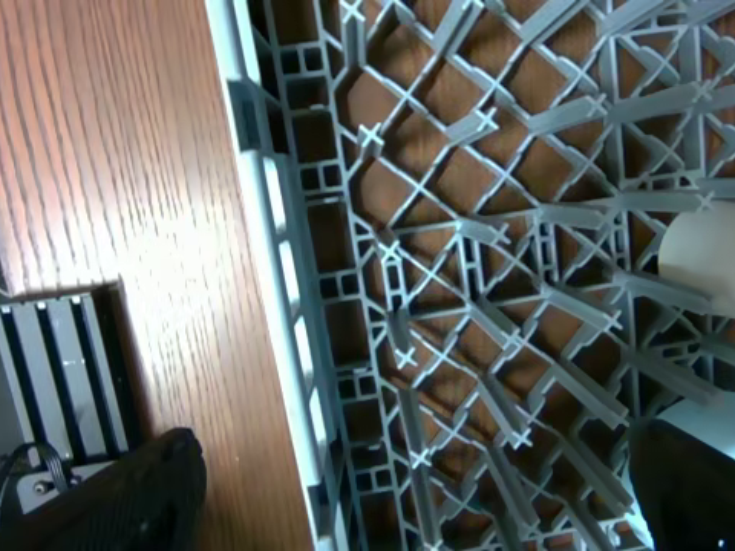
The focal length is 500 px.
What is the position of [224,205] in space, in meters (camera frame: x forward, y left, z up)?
(0.323, 0.090, 0.044)

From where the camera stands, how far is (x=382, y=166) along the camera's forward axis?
314mm

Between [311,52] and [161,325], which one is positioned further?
[161,325]

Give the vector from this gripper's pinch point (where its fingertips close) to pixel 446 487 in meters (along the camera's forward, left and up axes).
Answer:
(0.243, -0.047, -0.112)

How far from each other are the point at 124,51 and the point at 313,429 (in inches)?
9.83

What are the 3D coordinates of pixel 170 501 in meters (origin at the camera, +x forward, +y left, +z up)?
(0.087, 0.033, -0.038)

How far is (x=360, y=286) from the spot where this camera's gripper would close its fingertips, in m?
0.22

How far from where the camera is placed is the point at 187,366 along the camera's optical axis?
1.108 feet

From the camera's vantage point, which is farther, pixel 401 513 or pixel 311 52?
pixel 401 513

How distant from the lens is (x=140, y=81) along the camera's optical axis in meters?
0.31

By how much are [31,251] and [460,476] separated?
0.32m

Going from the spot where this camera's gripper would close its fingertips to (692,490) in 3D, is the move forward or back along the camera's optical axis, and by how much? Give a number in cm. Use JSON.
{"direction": "back", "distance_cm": 2.8}

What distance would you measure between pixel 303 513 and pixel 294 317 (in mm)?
181

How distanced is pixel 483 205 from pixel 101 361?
0.847ft

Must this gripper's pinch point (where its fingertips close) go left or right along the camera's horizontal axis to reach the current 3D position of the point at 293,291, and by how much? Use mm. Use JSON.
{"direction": "left", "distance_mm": 44}

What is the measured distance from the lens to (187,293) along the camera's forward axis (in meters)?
0.33

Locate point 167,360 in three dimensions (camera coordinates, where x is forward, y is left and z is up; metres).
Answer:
(0.337, 0.130, -0.056)

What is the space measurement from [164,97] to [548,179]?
0.805 feet

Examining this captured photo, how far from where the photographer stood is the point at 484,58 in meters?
0.31

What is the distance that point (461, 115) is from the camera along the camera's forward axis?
313 millimetres

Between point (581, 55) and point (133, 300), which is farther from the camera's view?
point (133, 300)

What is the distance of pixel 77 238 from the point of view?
0.33 m

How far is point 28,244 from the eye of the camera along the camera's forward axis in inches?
12.86

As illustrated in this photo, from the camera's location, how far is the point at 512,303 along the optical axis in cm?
32.1

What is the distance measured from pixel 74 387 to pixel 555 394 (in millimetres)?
312
